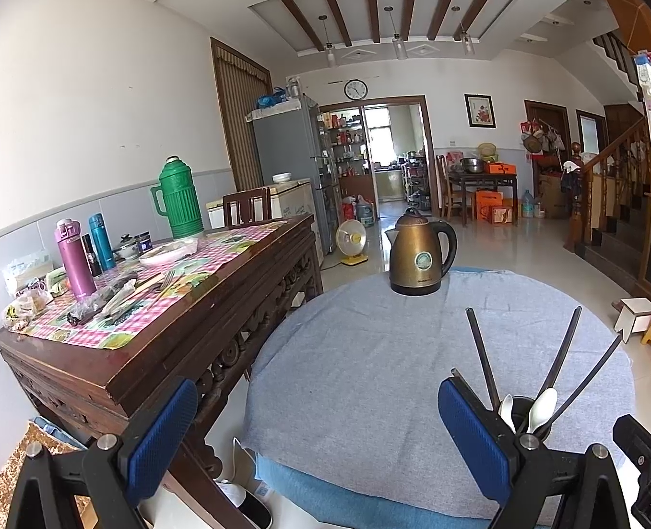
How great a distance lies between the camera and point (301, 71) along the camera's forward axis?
13.238ft

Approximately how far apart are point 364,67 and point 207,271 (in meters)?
4.793

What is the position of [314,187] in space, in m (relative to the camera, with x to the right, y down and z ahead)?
(-0.113, -0.815, 3.064)

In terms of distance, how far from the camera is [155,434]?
0.071 metres

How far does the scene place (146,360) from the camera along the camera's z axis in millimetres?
332

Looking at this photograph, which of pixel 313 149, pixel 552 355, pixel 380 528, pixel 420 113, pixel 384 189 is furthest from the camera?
pixel 384 189

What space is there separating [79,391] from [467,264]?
2816 millimetres

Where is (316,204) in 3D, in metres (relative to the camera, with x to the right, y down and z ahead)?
(-0.088, -0.628, 3.053)

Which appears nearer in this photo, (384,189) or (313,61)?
(313,61)

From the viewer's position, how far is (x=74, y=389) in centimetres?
30.2

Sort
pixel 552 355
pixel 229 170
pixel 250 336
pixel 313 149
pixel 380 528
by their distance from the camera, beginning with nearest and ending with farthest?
pixel 380 528 → pixel 552 355 → pixel 250 336 → pixel 229 170 → pixel 313 149

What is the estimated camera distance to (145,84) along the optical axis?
1.420 meters

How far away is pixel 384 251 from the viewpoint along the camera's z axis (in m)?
3.163

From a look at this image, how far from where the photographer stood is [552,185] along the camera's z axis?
369.5 cm

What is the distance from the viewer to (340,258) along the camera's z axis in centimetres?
312.9

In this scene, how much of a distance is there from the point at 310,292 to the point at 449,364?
68.2cm

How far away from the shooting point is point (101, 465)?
0.163ft

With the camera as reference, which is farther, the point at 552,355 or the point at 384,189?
the point at 384,189

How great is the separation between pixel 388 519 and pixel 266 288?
1.959ft

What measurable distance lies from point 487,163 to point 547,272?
6.927ft

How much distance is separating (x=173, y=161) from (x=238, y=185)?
5.948 ft

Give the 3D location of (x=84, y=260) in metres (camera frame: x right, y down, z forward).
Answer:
(-0.573, -0.027, 0.532)

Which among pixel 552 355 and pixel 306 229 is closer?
pixel 552 355
